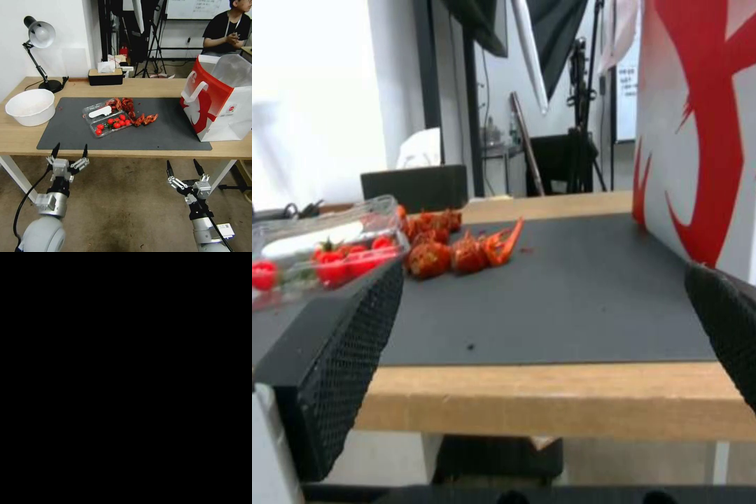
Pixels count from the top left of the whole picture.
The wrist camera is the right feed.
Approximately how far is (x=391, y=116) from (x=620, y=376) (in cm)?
86.7

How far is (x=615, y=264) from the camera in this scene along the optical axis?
0.366 metres

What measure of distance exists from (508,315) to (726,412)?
163mm

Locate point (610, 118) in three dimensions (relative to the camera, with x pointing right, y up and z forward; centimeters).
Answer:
(77.4, 72.3, 242.1)

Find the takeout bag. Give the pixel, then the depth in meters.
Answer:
[737, 126], 0.235 meters

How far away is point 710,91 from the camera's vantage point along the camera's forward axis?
0.261 meters

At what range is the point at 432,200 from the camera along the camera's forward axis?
787 mm

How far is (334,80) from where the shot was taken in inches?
34.14

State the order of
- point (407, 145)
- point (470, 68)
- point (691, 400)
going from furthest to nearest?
point (470, 68) > point (407, 145) > point (691, 400)

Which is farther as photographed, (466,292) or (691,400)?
(466,292)

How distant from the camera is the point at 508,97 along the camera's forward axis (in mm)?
2740

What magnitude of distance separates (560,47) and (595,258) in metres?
1.084

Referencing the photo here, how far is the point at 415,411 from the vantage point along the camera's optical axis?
0.215m

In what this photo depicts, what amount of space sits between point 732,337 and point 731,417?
0.112 m

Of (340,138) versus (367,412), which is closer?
(367,412)

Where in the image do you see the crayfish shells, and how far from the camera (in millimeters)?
(457, 253), 377 millimeters

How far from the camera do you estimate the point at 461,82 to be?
131.6 centimetres

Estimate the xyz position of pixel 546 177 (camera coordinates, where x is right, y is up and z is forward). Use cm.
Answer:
(34.4, 45.9, 278.0)

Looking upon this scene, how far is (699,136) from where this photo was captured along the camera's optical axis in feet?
0.917
